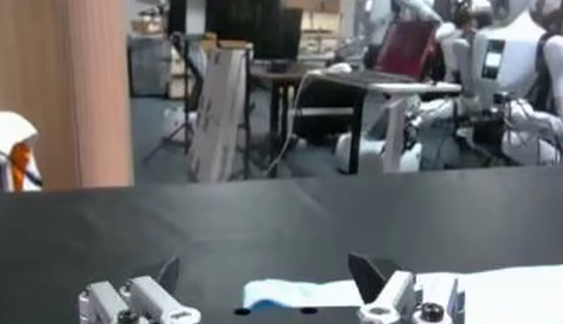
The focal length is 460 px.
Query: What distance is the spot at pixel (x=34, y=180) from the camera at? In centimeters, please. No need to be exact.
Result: About 108 cm
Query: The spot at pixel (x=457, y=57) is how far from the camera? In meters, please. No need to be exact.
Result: About 2.19 m
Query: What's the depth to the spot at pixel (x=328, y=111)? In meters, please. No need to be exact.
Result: About 4.06 m
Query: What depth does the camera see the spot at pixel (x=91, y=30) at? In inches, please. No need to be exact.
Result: About 59 in
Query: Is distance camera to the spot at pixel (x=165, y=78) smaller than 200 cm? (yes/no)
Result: No
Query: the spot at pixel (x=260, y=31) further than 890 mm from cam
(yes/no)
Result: Yes
